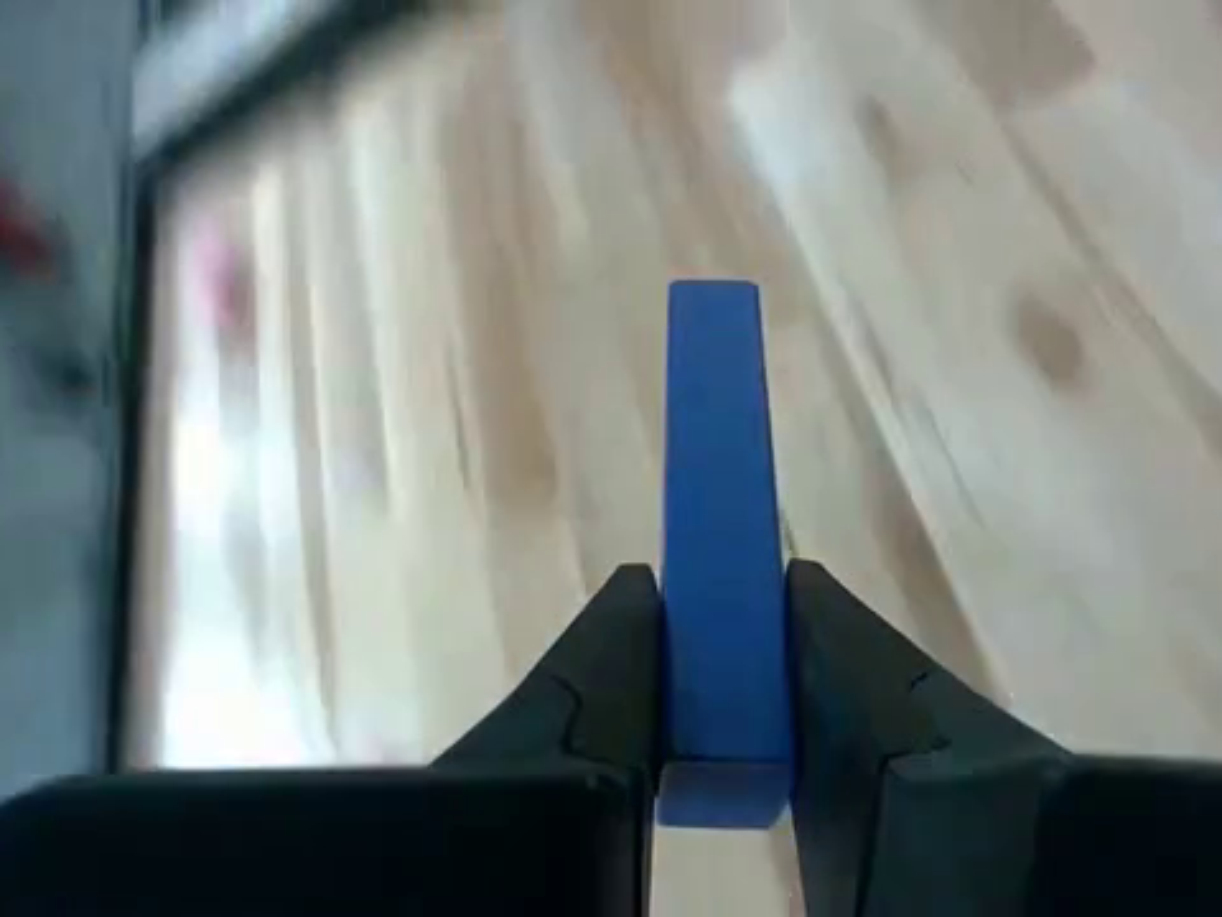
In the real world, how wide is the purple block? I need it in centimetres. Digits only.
1.4

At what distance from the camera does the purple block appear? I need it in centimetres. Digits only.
11.2

